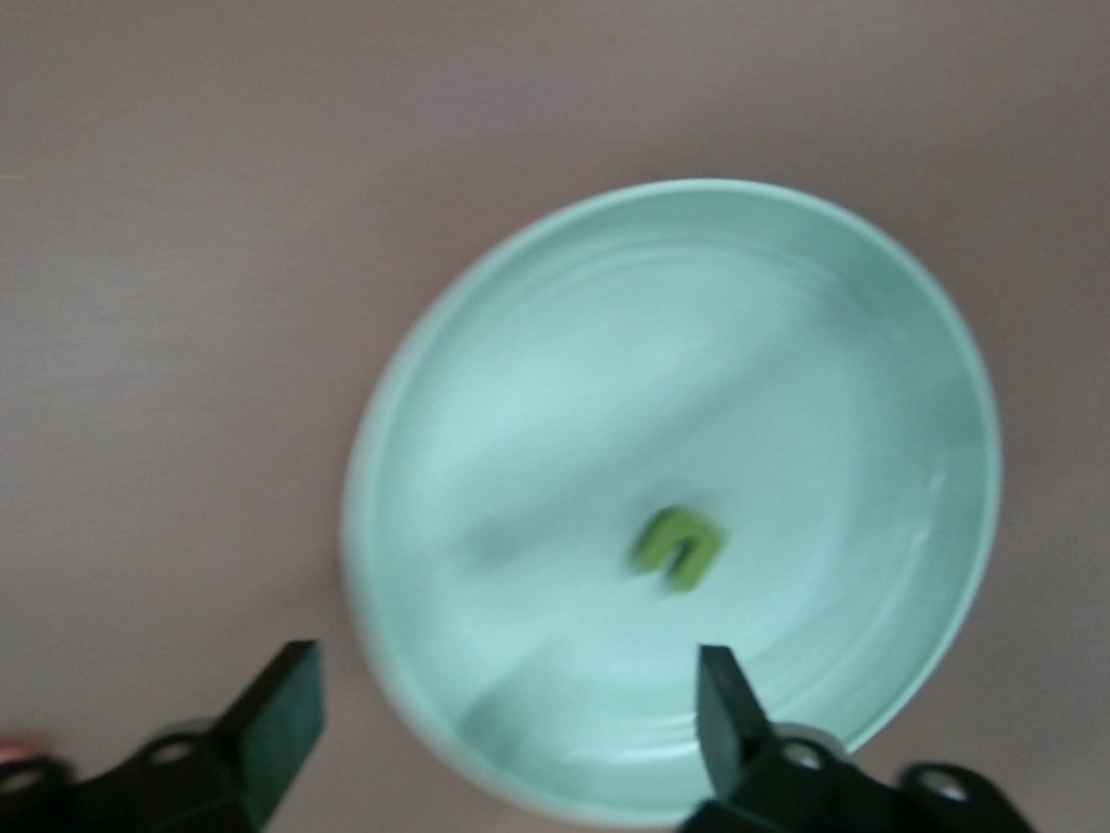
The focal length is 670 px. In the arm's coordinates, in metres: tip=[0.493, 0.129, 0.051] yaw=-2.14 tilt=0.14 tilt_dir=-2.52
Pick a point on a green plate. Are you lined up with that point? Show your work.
Green plate: pixel (715, 354)
Where the gripper would land: (503, 583)
Gap right in the picture ≈ 0.068 m
Gap up in the picture ≈ 0.070 m
Picture right, in the arm's axes = (cos(yaw), sin(yaw)) = (cos(-2.14), sin(-2.14)) = (-0.539, -0.842)
Picture up, in the arm's axes = (-sin(yaw), cos(yaw)) = (0.842, -0.539)
Move = gap right × picture right + gap up × picture up = 0.068 × (-0.539, -0.842) + 0.070 × (0.842, -0.539) = (0.022, -0.095) m
Goal = tip + move = (0.493, 0.129) + (0.022, -0.095) = (0.515, 0.034) m
Length of the move = √(0.022² + (-0.095)²) = 0.098 m
Lined up (within 0.02 m)? 0.098 ≥ 0.02, so no
